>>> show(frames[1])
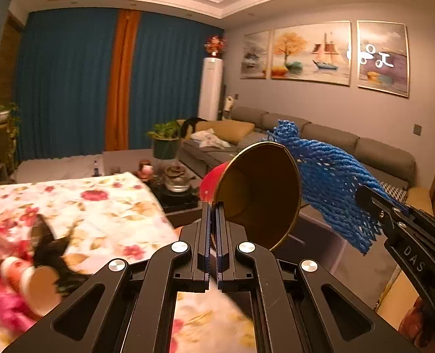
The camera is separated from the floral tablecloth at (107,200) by 0.45 meters.
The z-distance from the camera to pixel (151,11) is 2.30 meters.
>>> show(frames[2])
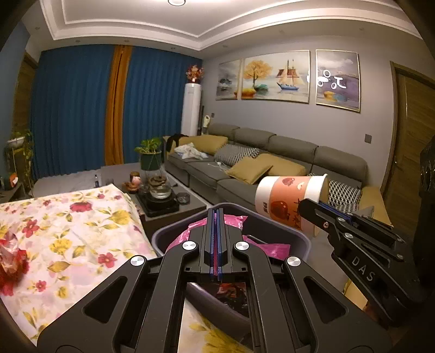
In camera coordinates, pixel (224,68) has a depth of 2.75 meters.
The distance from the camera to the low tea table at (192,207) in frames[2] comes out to 1.11 meters.
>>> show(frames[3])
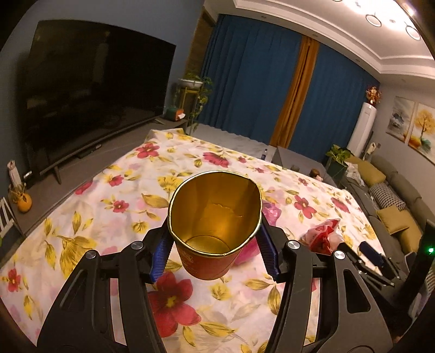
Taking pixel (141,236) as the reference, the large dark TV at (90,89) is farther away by 0.50 meters.
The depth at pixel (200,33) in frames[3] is 2.02 meters.
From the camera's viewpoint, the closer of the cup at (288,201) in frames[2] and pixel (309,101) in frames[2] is the cup at (288,201) in frames[2].
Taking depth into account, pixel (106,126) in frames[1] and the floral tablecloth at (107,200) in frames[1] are 2.83 meters apart.
